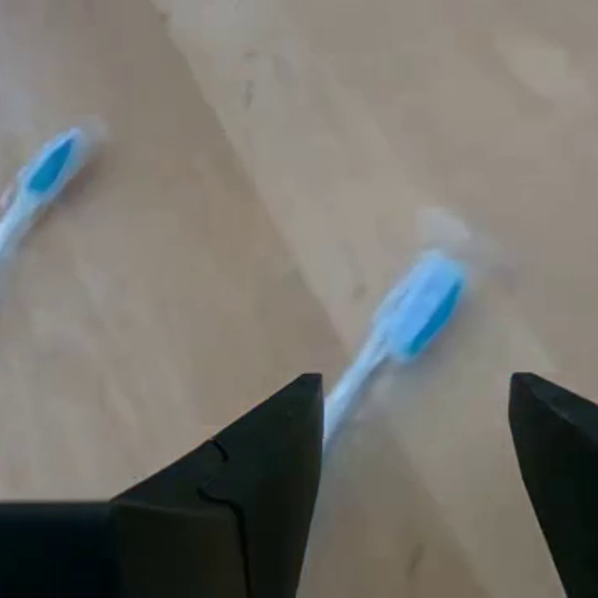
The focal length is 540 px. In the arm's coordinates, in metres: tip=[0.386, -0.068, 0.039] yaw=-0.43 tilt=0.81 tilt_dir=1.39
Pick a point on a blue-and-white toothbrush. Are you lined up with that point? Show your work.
Blue-and-white toothbrush: pixel (416, 313)
Spot straight below the gripper: (441, 429)
Error right in the picture ≈ -0.003 m
Error up in the picture ≈ 0.029 m
Picture right, in the arm's axes = (cos(yaw), sin(yaw)) = (cos(-0.43), sin(-0.43)) = (0.909, -0.417)
Picture up, in the arm's axes = (-sin(yaw), cos(yaw)) = (0.417, 0.909)
Move = error right × picture right + error up × picture up = -0.003 × (0.909, -0.417) + 0.029 × (0.417, 0.909) = (0.009, 0.028) m
New position = tip + move = (0.386, -0.068) + (0.009, 0.028) = (0.395, -0.040) m
Distance to move = √(0.009² + 0.028²) = 0.029 m
Lined up (within 0.02 m)? 0.029 ≥ 0.02, so no
